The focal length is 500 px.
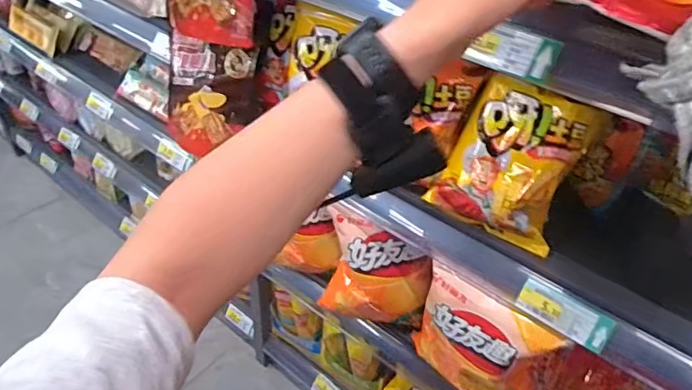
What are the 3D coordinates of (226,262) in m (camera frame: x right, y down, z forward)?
(-0.076, 0.043, 0.319)

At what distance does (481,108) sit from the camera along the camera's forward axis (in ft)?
1.830

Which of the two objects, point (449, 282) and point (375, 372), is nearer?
point (449, 282)

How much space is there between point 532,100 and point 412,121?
0.127m

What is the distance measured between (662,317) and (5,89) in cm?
183.5

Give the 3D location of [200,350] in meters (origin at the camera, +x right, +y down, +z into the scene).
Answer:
(-0.338, 0.362, 1.166)

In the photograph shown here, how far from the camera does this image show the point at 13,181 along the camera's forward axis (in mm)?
1743

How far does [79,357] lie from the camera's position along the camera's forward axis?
0.803 ft

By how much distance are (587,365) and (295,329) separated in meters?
0.575

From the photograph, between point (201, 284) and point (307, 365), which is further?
point (307, 365)

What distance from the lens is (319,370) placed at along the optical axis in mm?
1055

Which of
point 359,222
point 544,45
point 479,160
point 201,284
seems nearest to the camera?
point 201,284

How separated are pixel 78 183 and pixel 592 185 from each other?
1.542 m

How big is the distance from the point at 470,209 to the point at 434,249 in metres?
0.087

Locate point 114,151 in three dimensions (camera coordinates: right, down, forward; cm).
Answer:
(-58.8, -11.1, 127.5)

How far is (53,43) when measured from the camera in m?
1.219

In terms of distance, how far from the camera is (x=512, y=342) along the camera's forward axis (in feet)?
1.860

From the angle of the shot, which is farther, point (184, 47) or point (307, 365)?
point (307, 365)

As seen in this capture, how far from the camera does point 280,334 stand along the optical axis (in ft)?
3.562

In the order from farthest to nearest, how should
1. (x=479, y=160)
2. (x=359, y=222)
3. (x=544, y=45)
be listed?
(x=359, y=222) > (x=479, y=160) > (x=544, y=45)

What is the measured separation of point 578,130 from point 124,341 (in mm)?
453

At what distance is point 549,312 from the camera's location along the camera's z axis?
545 millimetres

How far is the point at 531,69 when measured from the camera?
16.79 inches
